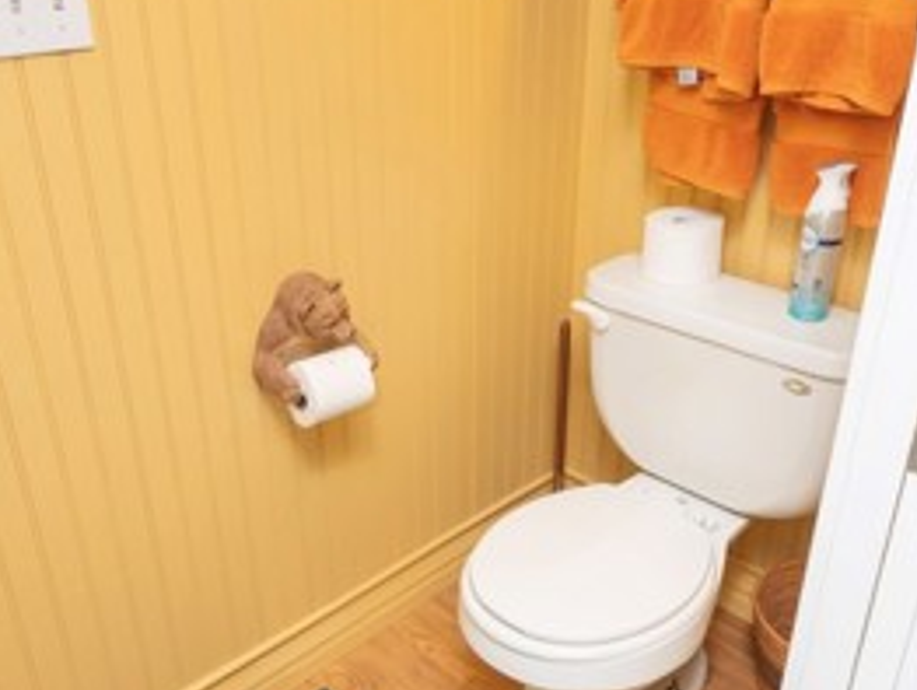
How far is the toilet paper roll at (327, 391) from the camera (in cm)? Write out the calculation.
Opposite edges: (289, 410), (378, 384)
Real span ≈ 13.8 cm
Apparent span = √((378 - 289)² + (410 - 384)²) = 93 px
Focal length ≈ 970 px
Depth = focal length · real span / apparent span = 970 · 13.8 / 93 = 143.9 cm
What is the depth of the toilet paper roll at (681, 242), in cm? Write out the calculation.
Opposite edges: (640, 248), (722, 247)
Real span ≈ 13.5 cm
Apparent span = √((722 - 640)² + (248 - 247)²) = 82 px
Depth = focal length · real span / apparent span = 970 · 13.5 / 82 = 159.7 cm
